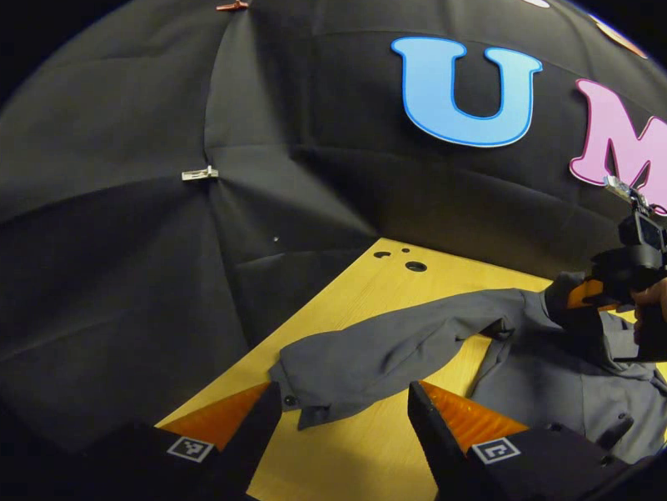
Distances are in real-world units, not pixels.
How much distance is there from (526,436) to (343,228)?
71.3 centimetres

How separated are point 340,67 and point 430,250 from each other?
24.15 inches

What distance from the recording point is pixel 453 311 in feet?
1.432

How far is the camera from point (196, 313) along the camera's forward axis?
24.15 inches

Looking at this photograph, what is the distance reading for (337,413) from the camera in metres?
0.252

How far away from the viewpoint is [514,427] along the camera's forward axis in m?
0.070

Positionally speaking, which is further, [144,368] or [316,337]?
[144,368]

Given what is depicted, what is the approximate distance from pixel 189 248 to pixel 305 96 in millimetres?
530

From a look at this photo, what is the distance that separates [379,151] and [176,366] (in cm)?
81.7

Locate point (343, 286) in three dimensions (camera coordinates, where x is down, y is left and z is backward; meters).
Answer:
(0.084, -0.020, -0.544)

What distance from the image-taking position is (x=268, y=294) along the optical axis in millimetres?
754

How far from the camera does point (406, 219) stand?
27.41 inches

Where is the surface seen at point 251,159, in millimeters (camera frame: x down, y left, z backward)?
(-275, 217, -650)

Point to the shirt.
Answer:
(564, 379)

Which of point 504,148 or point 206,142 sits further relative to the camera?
point 206,142

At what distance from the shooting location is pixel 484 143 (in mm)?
469

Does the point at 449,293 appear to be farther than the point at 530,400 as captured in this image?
Yes

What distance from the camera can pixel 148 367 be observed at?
0.493m
